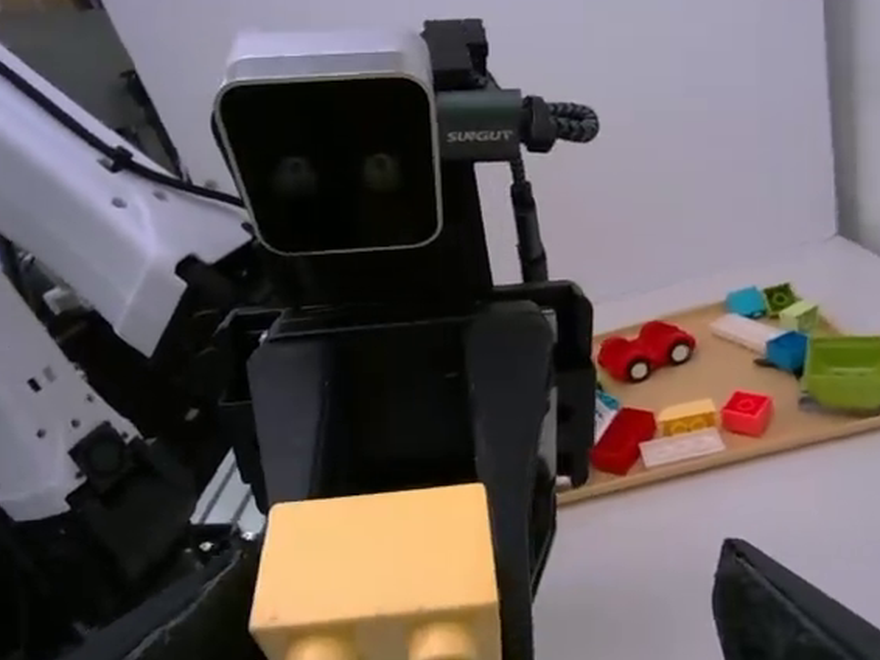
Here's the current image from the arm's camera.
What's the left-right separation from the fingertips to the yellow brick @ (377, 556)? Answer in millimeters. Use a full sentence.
In the left-right direction, the yellow brick @ (377, 556) is displaced from the claw by 16 millimetres left.
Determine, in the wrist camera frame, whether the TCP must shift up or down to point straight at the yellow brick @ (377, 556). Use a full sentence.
Judging by the wrist camera, the tool tip reaches alignment with the yellow brick @ (377, 556) by moving up.
